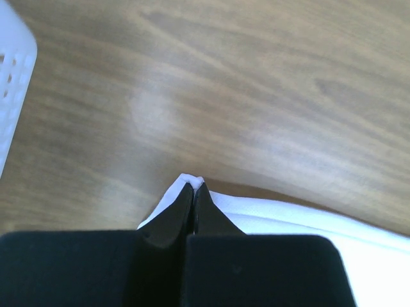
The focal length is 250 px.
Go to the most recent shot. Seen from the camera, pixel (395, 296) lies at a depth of 199mm.
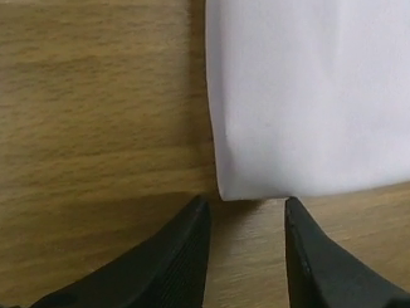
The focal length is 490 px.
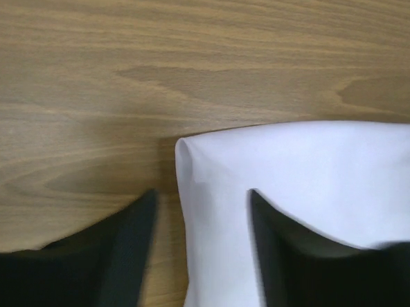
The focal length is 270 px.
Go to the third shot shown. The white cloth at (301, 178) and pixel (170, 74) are 129mm apart.
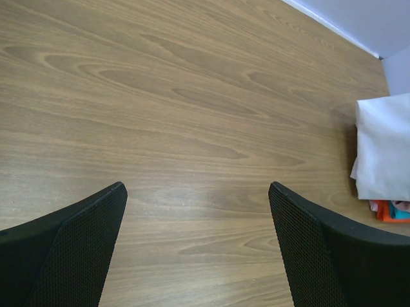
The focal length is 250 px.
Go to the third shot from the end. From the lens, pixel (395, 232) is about 176mm away.
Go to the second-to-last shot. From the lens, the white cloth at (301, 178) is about 214mm away.
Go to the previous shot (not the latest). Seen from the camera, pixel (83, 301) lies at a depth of 67mm.
